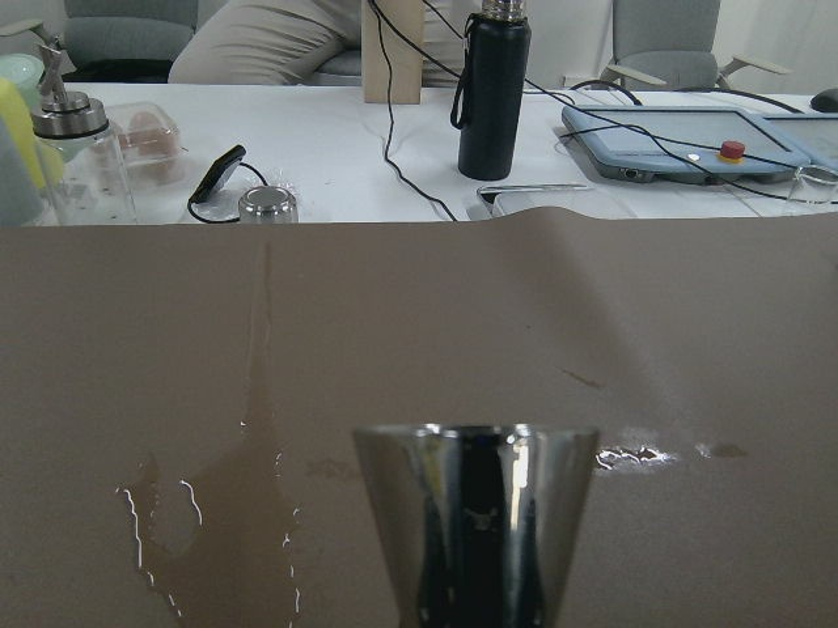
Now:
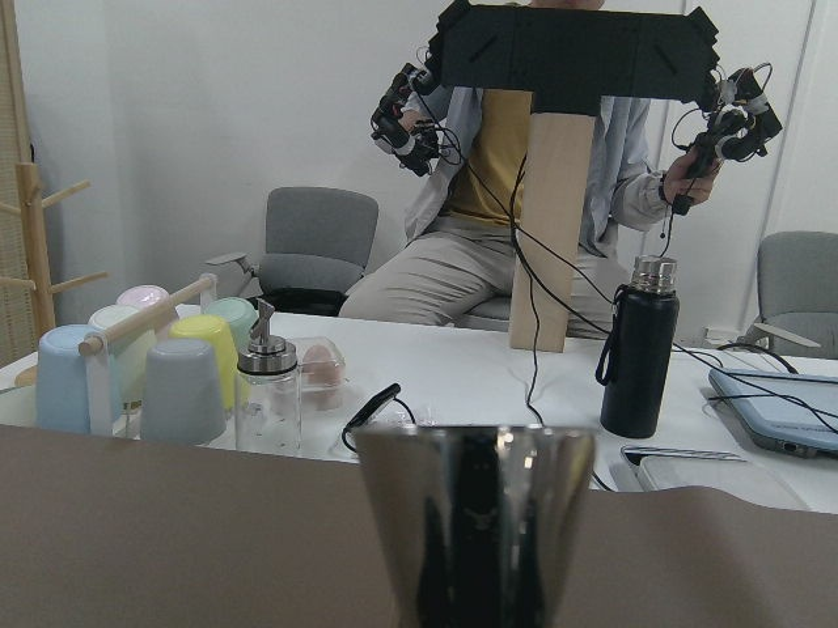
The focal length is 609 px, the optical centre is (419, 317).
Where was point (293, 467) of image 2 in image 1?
[126, 235]
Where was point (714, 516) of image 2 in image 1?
[555, 231]
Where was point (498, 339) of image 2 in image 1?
[350, 94]
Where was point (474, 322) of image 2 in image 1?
[325, 80]
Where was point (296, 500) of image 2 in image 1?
[134, 266]
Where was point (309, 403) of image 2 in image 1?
[147, 179]
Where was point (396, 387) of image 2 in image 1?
[240, 150]
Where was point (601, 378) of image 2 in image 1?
[456, 122]
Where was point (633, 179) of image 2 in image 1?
out of view
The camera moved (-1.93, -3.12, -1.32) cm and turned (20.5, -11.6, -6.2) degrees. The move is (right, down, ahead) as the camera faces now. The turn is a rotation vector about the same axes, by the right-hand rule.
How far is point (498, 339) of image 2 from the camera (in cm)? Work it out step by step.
In image 1: (350, 94)
Lens distortion: small
Corrected for the turn = (350, 94) rotated by (-20.5, 11.6, 6.2) degrees = (487, 322)
Parallax in y = 322 - 339 = -17 px
Pixels from centre = 322 - 317 = 5 px
Depth = (focal length * move down - pixels from centre * move ahead) / parallax = (609 * (-3.12) - 5 * (-1.32)) / (-17) = (-1900.08 - (-6.6)) / (-17) = -1893.48 / (-17) = 111.4 cm
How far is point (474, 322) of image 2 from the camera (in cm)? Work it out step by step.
In image 1: (325, 80)
Lens distortion: small
Corrected for the turn = (325, 80) rotated by (-20.5, 11.6, 6.2) degrees = (465, 308)
Parallax in y = 308 - 322 = -14 px
Pixels from centre = 308 - 317 = -9 px
Depth = (focal length * move down - pixels from centre * move ahead) / parallax = (609 * (-3.12) - (-9) * (-1.32)) / (-14) = (-1900.08 - 11.88) / (-14) = -1911.96 / (-14) = 136.6 cm
